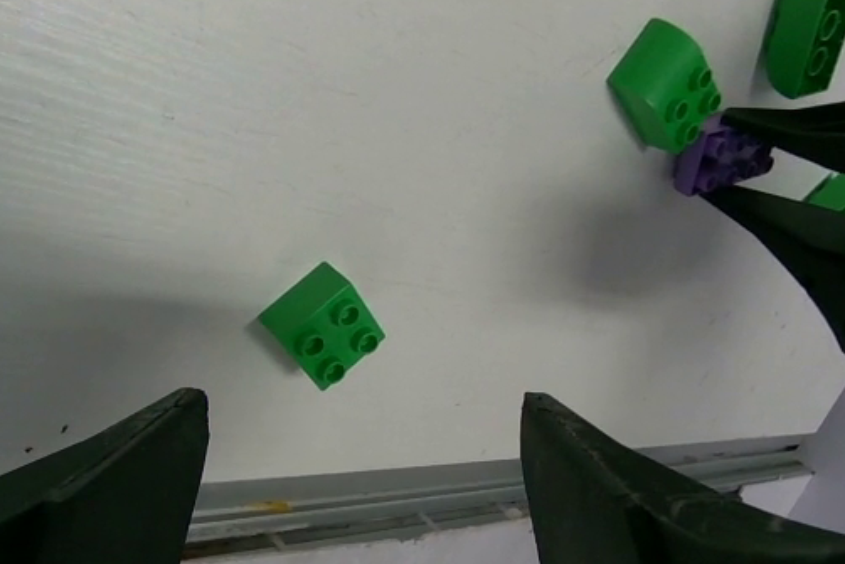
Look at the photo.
Moving the purple lego seen at (724,157) over to the green lego seen at (320,320) requires a horizontal shift in the frame to the left.
Moving the green brick seen at (810,14) over to the green lego seen at (320,320) requires a horizontal shift in the frame to the left.
In this shot, the vertical image direction of the green brick seen at (810,14) with respect to the purple lego seen at (724,157) is up.
The way the purple lego seen at (724,157) must go, vertically in the frame, to land at the green lego seen at (320,320) is down.
